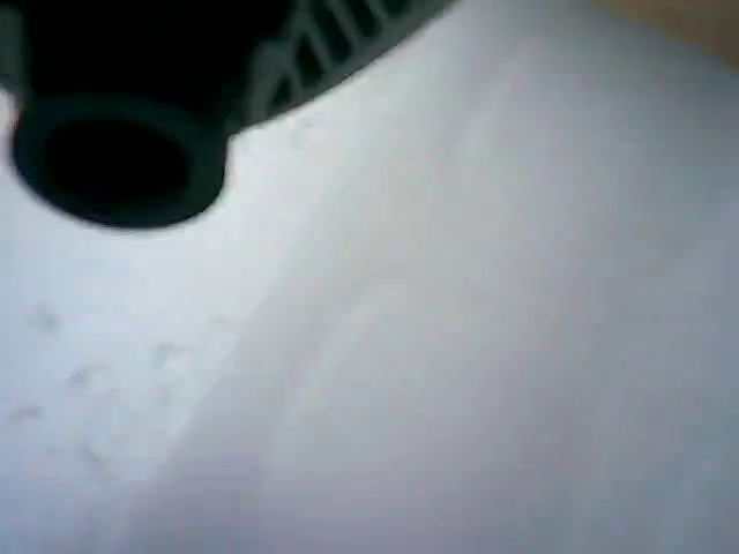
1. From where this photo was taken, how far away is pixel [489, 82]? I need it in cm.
Roughly 19.6cm.
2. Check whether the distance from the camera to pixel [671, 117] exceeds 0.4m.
No
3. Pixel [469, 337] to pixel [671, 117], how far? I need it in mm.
117mm or so.
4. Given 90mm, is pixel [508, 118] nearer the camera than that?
No
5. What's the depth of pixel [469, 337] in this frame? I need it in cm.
Looks like 22.3cm.
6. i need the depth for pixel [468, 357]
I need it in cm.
Looks like 22.5cm.
